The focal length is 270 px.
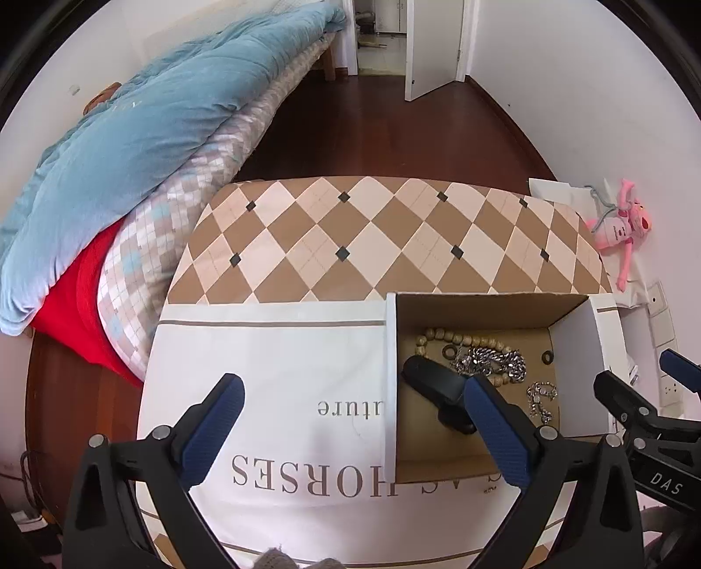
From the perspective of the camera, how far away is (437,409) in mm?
201

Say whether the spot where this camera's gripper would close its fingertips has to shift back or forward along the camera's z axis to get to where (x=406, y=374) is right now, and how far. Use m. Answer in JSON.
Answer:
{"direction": "forward", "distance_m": 0.062}

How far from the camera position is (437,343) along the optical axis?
0.226 metres

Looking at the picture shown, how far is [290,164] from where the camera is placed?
1.049 metres

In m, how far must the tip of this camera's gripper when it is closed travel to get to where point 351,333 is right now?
0.107

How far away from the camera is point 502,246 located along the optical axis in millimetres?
270

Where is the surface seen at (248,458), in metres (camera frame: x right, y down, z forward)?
(-0.090, 0.139, 0.190)

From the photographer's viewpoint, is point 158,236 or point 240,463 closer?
point 240,463

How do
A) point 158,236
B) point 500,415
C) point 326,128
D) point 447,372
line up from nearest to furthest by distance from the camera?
point 500,415 → point 447,372 → point 158,236 → point 326,128

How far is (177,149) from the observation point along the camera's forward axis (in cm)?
31.3

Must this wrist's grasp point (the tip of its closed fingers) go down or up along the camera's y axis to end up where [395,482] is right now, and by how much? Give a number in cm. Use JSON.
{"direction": "down", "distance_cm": 6.7}

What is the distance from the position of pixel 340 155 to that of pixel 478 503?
1.206 meters

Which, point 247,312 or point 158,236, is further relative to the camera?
point 158,236

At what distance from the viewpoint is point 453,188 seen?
0.310 meters

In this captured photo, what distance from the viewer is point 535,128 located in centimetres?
89.8

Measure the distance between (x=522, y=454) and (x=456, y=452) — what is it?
0.156 metres

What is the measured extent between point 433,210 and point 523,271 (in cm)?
12.6

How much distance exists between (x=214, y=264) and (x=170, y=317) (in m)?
0.081

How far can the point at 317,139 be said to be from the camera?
112.7cm

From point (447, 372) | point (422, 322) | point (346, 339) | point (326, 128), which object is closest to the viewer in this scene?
point (447, 372)

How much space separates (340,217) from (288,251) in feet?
0.230

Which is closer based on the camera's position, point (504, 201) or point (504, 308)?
point (504, 308)

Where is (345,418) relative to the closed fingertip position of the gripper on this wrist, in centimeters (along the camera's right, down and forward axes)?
(-0.6, 6.5, 7.5)

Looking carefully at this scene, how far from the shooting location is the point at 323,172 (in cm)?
100.5

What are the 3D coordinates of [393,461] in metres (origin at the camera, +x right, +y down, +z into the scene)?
(0.023, 0.091, 0.128)

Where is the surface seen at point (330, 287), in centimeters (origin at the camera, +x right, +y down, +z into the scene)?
(-2.2, -1.0, 25.9)

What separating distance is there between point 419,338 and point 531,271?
0.529ft
